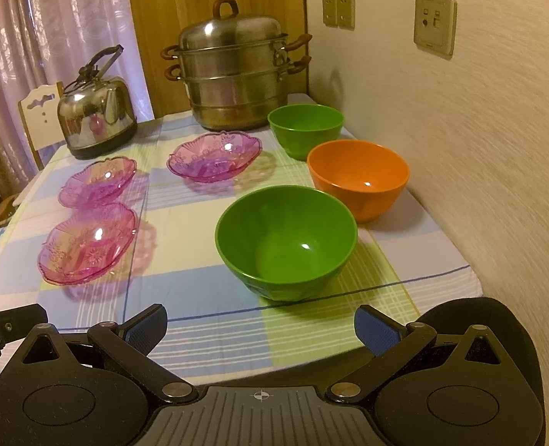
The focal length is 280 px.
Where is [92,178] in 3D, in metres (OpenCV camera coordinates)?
(-0.404, -0.104, 0.542)

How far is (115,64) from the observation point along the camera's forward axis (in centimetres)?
131.5

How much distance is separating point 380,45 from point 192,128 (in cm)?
51.0

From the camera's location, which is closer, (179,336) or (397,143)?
(179,336)

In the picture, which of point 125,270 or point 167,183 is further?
point 167,183

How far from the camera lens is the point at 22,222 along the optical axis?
465 millimetres

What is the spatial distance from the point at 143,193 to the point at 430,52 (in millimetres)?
551

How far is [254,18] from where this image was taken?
52.2 centimetres

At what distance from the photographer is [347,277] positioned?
1.107 ft

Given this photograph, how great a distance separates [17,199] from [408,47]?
192.0 centimetres

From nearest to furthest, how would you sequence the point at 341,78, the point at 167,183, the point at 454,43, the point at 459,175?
the point at 454,43 → the point at 459,175 → the point at 167,183 → the point at 341,78

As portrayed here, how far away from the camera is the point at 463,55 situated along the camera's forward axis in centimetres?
25.9

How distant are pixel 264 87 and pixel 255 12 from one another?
0.321 metres

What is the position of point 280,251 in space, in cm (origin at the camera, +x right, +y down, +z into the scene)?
(0.7, 3.6, 35.9)

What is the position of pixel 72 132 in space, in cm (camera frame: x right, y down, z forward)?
(-53.6, -25.2, 60.2)

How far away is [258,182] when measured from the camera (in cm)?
50.4

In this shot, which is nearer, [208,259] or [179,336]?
[179,336]

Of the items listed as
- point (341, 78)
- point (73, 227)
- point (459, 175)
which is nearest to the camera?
point (459, 175)

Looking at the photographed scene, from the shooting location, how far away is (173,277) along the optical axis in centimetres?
35.3

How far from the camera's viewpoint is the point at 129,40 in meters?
1.247

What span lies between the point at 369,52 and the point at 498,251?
436mm

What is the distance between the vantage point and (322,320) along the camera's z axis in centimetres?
29.6

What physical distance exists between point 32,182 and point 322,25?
1788 mm
